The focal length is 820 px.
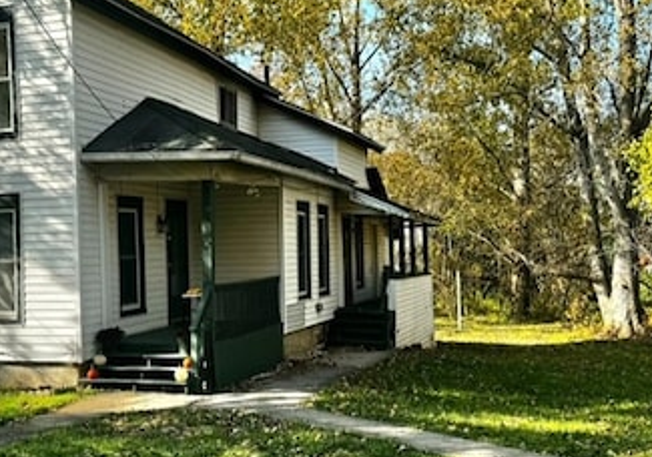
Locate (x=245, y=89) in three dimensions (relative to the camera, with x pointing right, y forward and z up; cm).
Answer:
(-184, 1867, 315)

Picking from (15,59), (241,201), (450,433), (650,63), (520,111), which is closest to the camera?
(450,433)

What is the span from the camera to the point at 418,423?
948 cm

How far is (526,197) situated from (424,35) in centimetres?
1048

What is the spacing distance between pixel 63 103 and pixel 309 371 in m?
6.11

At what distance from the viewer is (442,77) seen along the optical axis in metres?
24.6

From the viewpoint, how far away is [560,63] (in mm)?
22173

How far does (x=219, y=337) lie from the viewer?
11.8 meters

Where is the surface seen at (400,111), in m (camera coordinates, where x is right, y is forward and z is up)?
(2.84, 33.42, 4.62)

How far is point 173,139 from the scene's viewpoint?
460 inches

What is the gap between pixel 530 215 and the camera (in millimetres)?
31223

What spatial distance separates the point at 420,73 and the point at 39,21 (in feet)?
59.7

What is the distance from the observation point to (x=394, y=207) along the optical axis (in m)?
20.3

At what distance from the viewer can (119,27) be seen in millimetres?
12809

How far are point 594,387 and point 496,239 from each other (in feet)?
58.1

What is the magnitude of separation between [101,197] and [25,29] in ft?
8.67

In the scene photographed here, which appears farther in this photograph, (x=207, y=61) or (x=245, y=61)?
(x=245, y=61)

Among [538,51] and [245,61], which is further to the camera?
[245,61]

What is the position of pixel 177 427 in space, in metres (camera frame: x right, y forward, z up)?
(-1.63, 8.84, -2.20)

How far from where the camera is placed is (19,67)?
1149 centimetres

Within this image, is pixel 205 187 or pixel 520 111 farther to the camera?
pixel 520 111

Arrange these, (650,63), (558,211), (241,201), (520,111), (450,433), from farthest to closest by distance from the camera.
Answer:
1. (558,211)
2. (520,111)
3. (650,63)
4. (241,201)
5. (450,433)

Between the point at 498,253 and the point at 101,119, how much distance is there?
2208 centimetres
